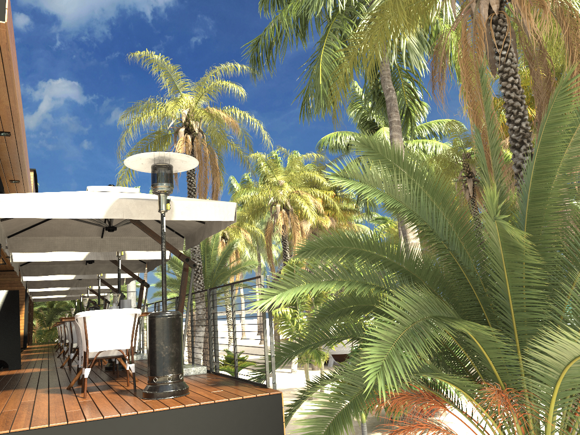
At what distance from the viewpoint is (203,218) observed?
5369mm

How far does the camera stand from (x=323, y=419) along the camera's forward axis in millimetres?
3670

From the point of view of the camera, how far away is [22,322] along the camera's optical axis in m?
19.3

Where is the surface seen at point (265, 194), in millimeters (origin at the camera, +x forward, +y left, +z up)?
(22638, 1085, 602)

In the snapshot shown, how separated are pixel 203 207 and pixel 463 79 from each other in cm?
422

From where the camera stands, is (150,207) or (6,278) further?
(6,278)

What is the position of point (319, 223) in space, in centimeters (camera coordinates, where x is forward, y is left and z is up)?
(2334, -136, -72)

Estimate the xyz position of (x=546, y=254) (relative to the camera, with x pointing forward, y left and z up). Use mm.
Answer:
(4486, -2294, -412)

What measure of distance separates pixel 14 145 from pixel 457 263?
5.57m

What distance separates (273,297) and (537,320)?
249 cm

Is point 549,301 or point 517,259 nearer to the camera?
point 517,259

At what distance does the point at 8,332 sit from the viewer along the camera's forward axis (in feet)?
29.2

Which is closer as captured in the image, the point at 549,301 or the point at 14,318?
the point at 549,301

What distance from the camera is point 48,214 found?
473 centimetres

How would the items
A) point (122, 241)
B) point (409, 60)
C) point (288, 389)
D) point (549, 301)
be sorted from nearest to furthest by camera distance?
point (549, 301) → point (122, 241) → point (409, 60) → point (288, 389)

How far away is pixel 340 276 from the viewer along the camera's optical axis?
15.5 ft

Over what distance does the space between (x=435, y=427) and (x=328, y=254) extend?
2.14 metres

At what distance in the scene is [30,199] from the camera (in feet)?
15.4

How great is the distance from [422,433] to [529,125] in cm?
1523

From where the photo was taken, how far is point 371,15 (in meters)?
8.17

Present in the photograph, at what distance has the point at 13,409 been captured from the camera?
13.8 ft

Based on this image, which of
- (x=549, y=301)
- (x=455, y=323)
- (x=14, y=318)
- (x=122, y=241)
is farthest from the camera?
(x=14, y=318)

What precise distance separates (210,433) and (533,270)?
2.81 m
